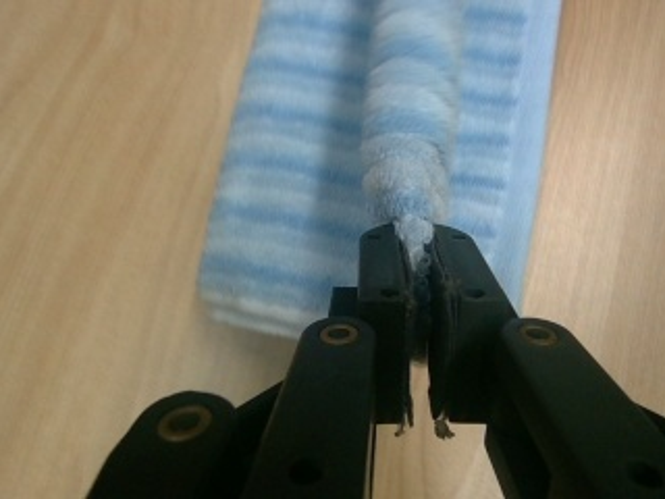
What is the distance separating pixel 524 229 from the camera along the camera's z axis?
0.17 m

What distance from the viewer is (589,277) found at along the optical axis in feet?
0.56

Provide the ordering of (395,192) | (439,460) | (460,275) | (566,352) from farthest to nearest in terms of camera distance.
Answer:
(439,460)
(395,192)
(460,275)
(566,352)

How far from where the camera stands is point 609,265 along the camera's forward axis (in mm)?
169

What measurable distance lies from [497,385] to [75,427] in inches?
7.04

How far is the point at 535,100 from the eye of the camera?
6.90 inches

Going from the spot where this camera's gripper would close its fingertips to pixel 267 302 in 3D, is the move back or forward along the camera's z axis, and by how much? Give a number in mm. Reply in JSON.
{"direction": "forward", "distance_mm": 60}

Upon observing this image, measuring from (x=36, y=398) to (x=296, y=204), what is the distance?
5.21 inches

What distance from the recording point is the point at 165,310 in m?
0.19

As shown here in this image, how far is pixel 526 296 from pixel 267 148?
0.388 ft

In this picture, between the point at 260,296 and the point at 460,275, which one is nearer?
the point at 460,275

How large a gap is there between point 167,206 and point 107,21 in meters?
0.10

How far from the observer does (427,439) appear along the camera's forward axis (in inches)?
6.56

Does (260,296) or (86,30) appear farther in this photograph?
(86,30)

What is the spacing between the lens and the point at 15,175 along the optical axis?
0.21m

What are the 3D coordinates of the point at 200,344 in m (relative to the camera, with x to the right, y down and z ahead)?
(-0.053, 0.038, 0.186)

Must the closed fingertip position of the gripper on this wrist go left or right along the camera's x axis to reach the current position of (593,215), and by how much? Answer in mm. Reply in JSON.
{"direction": "right", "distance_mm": 86}

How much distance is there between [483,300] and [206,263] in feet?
0.41

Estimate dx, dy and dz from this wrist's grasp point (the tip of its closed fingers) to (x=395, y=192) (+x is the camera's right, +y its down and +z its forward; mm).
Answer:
(-2, -23, 11)

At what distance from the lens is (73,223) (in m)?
0.20

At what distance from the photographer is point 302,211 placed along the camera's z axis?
0.577 feet

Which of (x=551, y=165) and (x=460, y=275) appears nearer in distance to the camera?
(x=460, y=275)

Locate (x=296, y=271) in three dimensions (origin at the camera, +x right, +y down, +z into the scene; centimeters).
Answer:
(-1.3, 0.8, 17.2)

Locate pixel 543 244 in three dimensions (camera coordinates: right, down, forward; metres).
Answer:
(0.084, -0.002, 0.174)

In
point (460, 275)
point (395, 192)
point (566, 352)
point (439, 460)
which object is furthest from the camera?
point (439, 460)

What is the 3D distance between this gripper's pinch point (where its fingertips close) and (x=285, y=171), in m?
0.09

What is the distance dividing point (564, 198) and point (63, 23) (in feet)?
0.79
